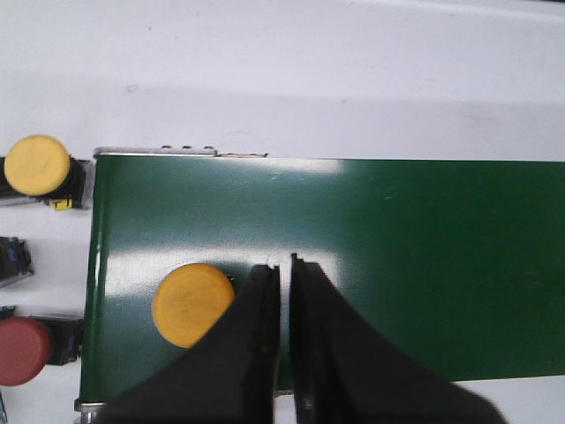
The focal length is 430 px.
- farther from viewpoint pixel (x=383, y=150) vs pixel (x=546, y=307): Pixel (x=383, y=150).
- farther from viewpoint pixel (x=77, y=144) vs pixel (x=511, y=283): Pixel (x=77, y=144).
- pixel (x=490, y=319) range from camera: 29 cm.
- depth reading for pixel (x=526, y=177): 31 cm.
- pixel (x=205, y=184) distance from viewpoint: 29 cm.
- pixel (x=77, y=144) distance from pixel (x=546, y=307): 36 cm.
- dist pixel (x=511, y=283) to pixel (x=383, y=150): 14 cm.
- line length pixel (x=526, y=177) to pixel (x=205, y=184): 23 cm.
